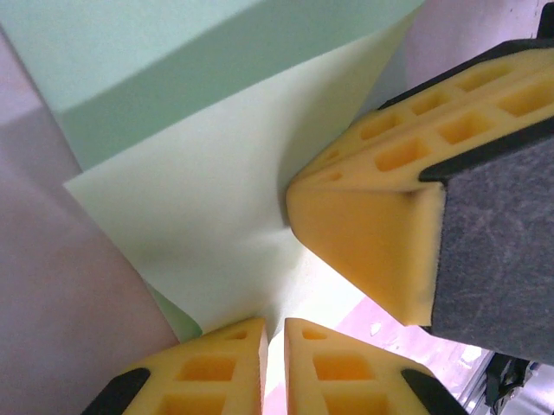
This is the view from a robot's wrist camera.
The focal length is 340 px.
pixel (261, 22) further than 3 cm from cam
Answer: Yes.
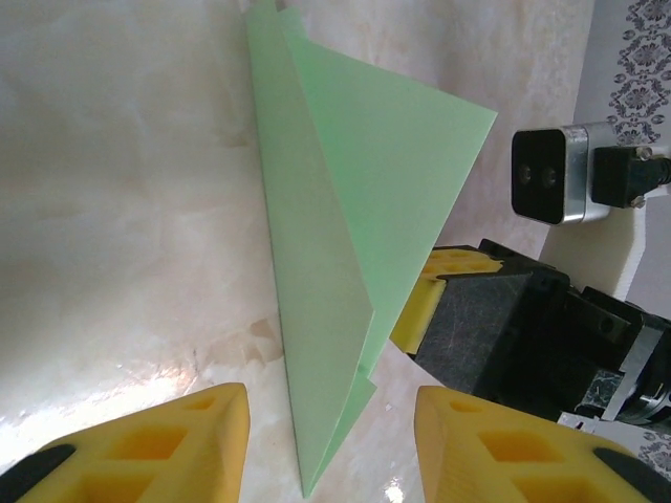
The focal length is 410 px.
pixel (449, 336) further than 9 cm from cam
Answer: Yes.
